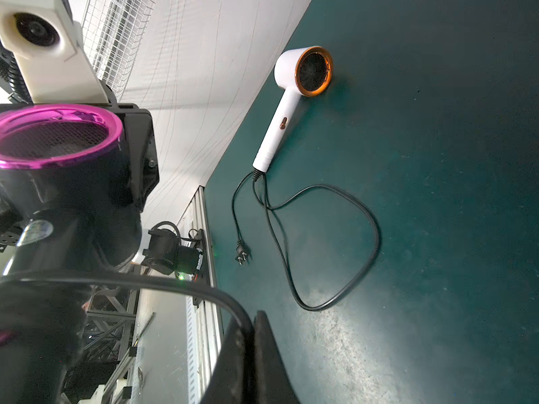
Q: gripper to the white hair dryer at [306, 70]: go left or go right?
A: Right
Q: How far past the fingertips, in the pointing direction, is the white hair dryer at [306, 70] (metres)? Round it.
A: ~0.42 metres
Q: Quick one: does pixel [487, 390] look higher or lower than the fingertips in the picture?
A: Lower
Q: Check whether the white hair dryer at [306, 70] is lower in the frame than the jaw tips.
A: No
